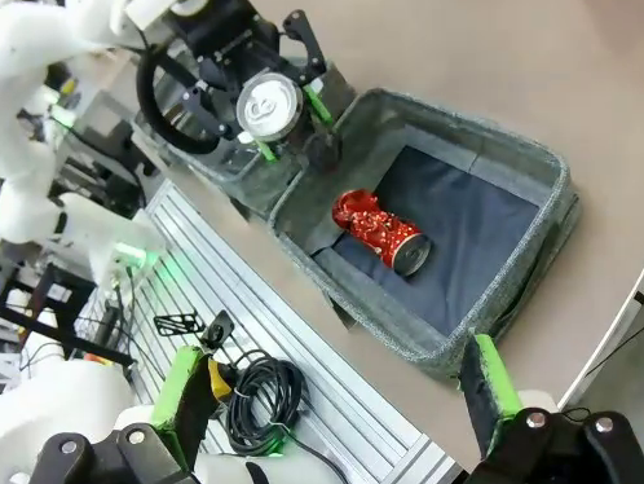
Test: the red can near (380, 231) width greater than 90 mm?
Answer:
no
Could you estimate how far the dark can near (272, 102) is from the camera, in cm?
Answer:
~37.4 cm
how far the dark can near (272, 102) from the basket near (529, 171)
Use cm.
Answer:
~26.2 cm
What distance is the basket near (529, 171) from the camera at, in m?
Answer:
~0.440 m
